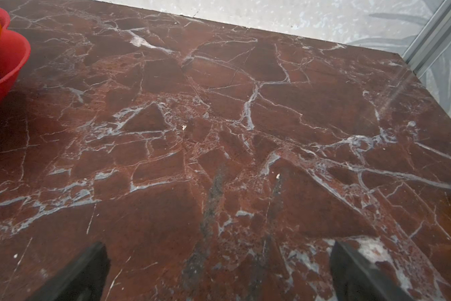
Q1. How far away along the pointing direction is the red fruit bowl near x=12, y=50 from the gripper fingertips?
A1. 159 millimetres

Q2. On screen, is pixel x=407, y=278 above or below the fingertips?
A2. Below

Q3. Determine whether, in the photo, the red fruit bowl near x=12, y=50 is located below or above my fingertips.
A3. Above

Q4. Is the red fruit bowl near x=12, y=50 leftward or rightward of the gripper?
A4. Left

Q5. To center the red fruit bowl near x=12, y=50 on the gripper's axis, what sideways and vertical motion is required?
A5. 187 millimetres to the left, 47 millimetres up

